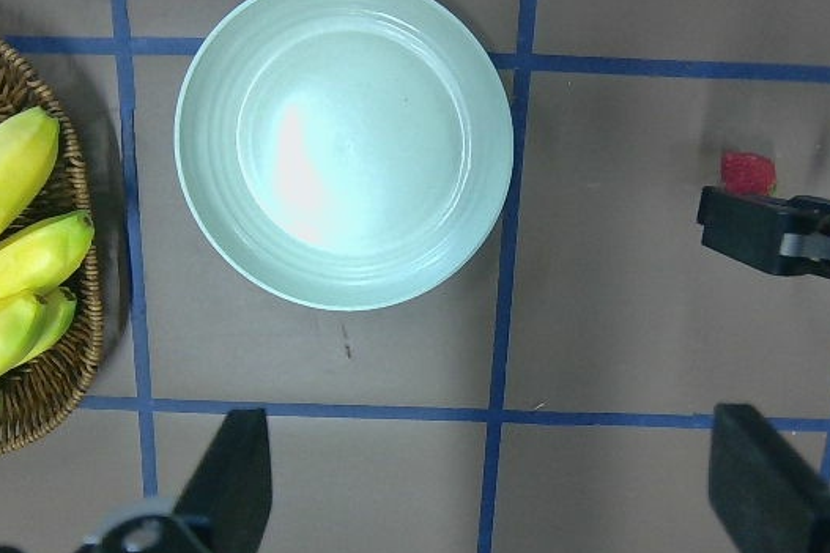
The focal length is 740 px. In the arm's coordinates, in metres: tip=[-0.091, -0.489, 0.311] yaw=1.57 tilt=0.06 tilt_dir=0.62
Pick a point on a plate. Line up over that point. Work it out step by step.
Plate: pixel (345, 136)
Where the gripper would land: (449, 184)
Offset right in the image ≈ -0.063 m
Offset up in the image ≈ 0.031 m
Image right, in the arm's axes = (cos(yaw), sin(yaw)) = (cos(1.57), sin(1.57)) = (0.001, 1.000)
Image up, in the arm's axes = (-sin(yaw), cos(yaw)) = (-1.000, 0.001)
Move = offset right * image right + offset up * image up = -0.063 * (0.001, 1.000) + 0.031 * (-1.000, 0.001) = (-0.031, -0.063) m
Goal = tip + move = (-0.091, -0.489) + (-0.031, -0.063) = (-0.122, -0.552) m
Distance to move = sqrt((-0.031)^2 + (-0.063)^2) = 0.070 m
Already lined up (within 0.02 m)? 0.070 >= 0.02, so no
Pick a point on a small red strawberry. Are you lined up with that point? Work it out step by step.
Small red strawberry: pixel (747, 174)
Where the gripper would land: (449, 184)
Offset right in the image ≈ 0.176 m
Offset up in the image ≈ 0.004 m
Image right, in the arm's axes = (cos(yaw), sin(yaw)) = (cos(1.57), sin(1.57)) = (0.001, 1.000)
Image up, in the arm's axes = (-sin(yaw), cos(yaw)) = (-1.000, 0.001)
Move = offset right * image right + offset up * image up = 0.176 * (0.001, 1.000) + 0.004 * (-1.000, 0.001) = (-0.004, 0.176) m
Goal = tip + move = (-0.091, -0.489) + (-0.004, 0.176) = (-0.095, -0.313) m
Distance to move = sqrt((-0.004)^2 + 0.176^2) = 0.176 m
Lined up (within 0.02 m)? 0.176 >= 0.02, so no
